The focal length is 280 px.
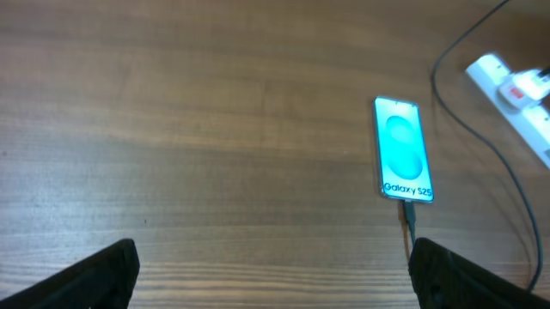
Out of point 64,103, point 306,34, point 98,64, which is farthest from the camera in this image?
point 306,34

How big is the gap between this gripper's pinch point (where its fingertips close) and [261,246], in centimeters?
19.8

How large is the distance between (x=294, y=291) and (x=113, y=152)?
23.4 centimetres

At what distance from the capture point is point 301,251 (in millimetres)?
289

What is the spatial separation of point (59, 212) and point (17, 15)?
0.263 m

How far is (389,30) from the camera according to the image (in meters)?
0.481

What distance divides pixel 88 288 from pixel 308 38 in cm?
42.9

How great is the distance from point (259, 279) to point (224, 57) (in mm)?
281

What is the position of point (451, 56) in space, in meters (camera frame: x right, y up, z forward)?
(0.312, 0.176, 0.489)

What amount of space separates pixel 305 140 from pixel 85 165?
0.242 meters

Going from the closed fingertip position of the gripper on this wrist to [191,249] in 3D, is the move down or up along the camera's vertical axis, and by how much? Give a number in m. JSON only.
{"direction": "down", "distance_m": 0.057}

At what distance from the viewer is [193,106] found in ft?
1.097

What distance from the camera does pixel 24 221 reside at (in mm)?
250

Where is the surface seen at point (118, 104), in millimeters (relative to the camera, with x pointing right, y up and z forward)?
(-179, 58, 315)

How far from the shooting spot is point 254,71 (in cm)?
37.8

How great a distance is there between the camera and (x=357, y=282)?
0.947 ft

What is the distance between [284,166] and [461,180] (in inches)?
9.82

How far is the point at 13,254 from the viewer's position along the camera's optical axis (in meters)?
0.238

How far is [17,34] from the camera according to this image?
0.326 metres

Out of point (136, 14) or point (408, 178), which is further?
point (136, 14)

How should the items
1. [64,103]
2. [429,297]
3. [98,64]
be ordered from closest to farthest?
[429,297] → [64,103] → [98,64]

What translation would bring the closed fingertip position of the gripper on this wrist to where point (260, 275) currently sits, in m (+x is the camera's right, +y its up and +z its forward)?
(-0.013, -0.084, 0.177)

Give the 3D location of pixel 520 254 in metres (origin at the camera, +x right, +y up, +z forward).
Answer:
(0.309, -0.125, 0.348)

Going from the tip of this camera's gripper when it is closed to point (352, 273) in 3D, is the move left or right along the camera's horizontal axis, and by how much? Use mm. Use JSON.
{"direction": "right", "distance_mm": 82}

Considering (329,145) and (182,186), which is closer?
(182,186)

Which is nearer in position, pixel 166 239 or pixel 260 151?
pixel 166 239

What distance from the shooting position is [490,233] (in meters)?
0.351
